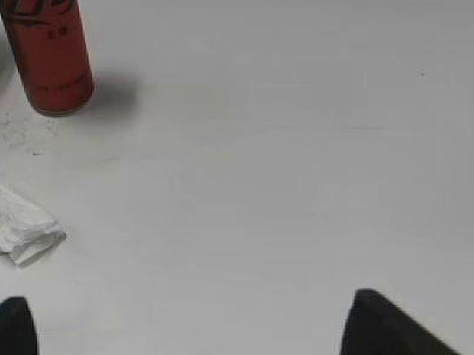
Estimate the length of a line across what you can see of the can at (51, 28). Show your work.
True span ≈ 5.2 cm
Edges: (8, 37), (82, 23)
Span in pixels = √((82 - 8)² + (37 - 23)²) = 75 px
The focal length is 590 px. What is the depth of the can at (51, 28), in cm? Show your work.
Depth = focal length · true span / span in pixels = 590 · 5.2 / 75 = 40.9 cm
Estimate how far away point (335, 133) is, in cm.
43.6
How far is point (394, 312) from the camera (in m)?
0.108
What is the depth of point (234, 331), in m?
0.338
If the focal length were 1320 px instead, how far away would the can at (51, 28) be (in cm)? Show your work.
Depth = focal length · true span / span in pixels = 1320 · 5.2 / 75 = 91.5 cm
